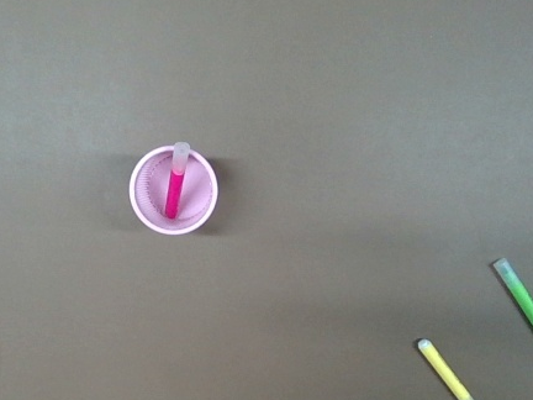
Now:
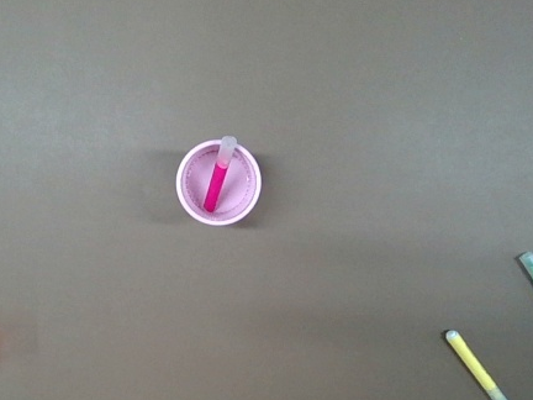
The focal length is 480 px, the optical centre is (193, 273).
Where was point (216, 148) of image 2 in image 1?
[170, 154]
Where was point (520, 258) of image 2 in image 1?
[494, 265]
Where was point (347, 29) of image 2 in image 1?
[312, 27]
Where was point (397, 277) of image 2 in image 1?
[367, 284]
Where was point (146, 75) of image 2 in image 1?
[103, 77]
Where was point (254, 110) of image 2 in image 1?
[216, 112]
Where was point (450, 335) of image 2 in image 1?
[423, 344]
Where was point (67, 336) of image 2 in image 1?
[29, 346]
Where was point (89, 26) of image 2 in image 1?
[43, 25]
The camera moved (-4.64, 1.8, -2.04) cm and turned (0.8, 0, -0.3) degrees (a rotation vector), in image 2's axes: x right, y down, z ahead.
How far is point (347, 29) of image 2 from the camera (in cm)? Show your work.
Same point in image 1: (312, 27)
Lens distortion: small
With the camera's turn undone = (312, 27) rotated by (-0.8, 0, 0.3) degrees = (312, 36)
Shift in x = 312 - 347 = -35 px
Pixels from centre = 312 - 193 = 119 px
Depth = (focal length · move right - pixels from centre · move ahead) / shift = (480 · (-4.64) - 119 · (-2.04)) / (-35) = (-2227.2 - (-242.76)) / (-35) = -1984.44 / (-35) = 56.7 cm
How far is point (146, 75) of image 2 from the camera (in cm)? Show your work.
Same point in image 1: (103, 77)
Lens distortion: small
With the camera's turn undone = (103, 77) rotated by (-0.8, 0, 0.3) degrees = (105, 84)
Shift in x = 105 - 146 = -41 px
Pixels from centre = 105 - 193 = -88 px
Depth = (focal length · move right - pixels from centre · move ahead) / shift = (480 · (-4.64) - (-88) · (-2.04)) / (-41) = (-2227.2 - 179.52) / (-41) = -2406.72 / (-41) = 58.7 cm
